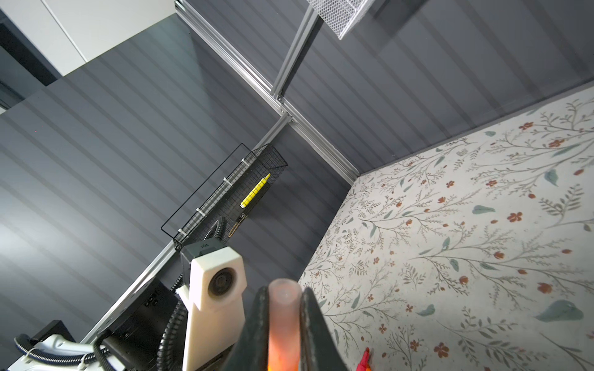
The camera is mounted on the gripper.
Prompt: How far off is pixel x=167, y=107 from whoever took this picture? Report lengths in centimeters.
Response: Somewhere near 70.8 cm.

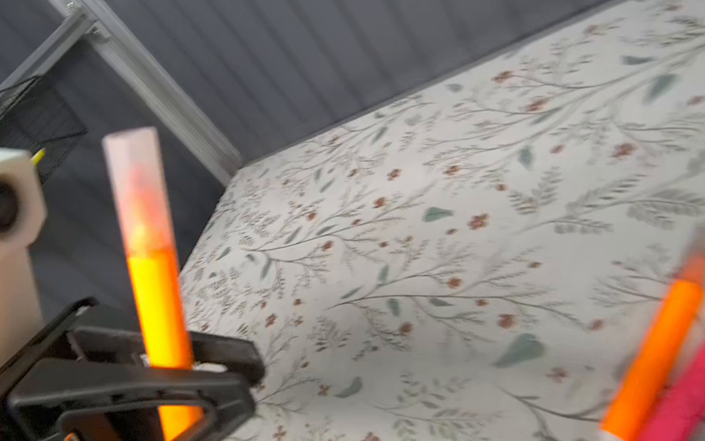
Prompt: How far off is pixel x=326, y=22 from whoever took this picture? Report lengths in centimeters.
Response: Somewhere near 64.0 cm.

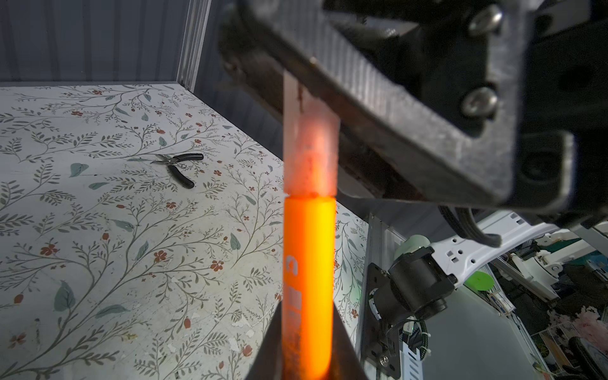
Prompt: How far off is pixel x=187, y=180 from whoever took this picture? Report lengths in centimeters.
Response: Somewhere near 39.3 cm.

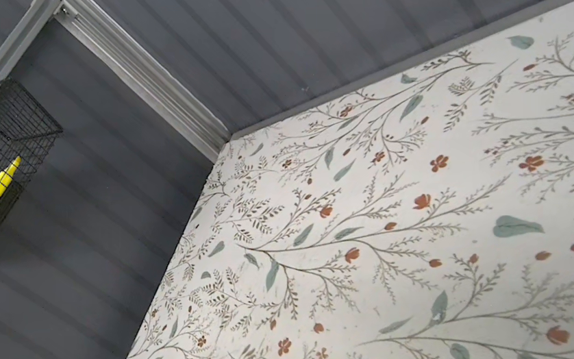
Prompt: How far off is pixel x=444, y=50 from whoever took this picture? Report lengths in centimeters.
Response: Somewhere near 61.1 cm.

